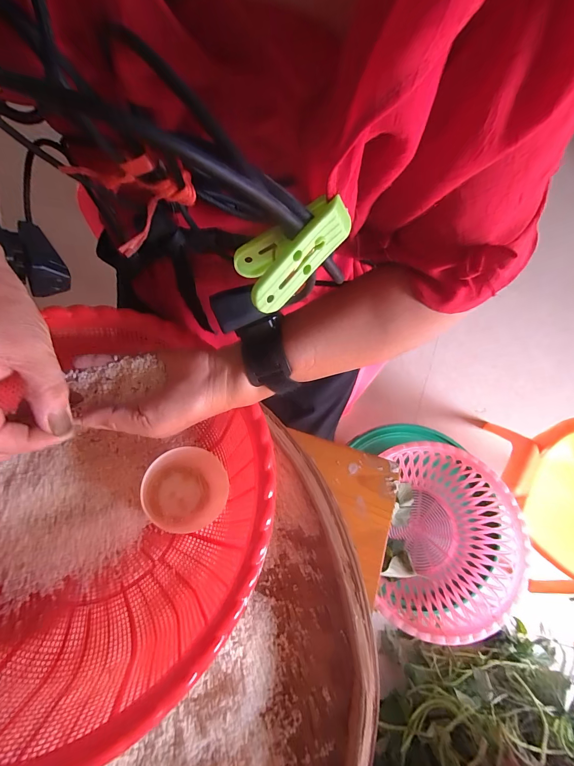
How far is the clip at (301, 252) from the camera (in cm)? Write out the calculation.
Edges: (239, 275), (347, 209)
Physical size ≈ 5.7 cm
Size in the image = √((347 − 239)² + (275 − 209)²) = 127 px
Focal length ≈ 330 px
Depth = focal length × physical size ÷ size in the image = 330 × 5.7 ÷ 127 = 14.8 cm
